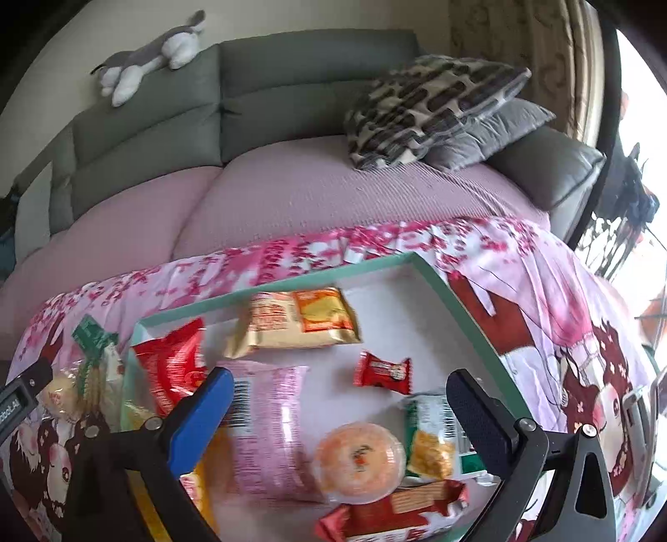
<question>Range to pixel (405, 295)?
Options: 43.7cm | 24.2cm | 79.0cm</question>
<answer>24.2cm</answer>
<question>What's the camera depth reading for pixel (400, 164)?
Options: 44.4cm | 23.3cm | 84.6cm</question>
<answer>44.4cm</answer>
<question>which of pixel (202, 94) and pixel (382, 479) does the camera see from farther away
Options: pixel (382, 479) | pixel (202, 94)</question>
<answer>pixel (202, 94)</answer>
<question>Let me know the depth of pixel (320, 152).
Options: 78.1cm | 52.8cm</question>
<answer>52.8cm</answer>
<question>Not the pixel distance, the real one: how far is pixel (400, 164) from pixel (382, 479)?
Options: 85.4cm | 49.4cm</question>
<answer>49.4cm</answer>
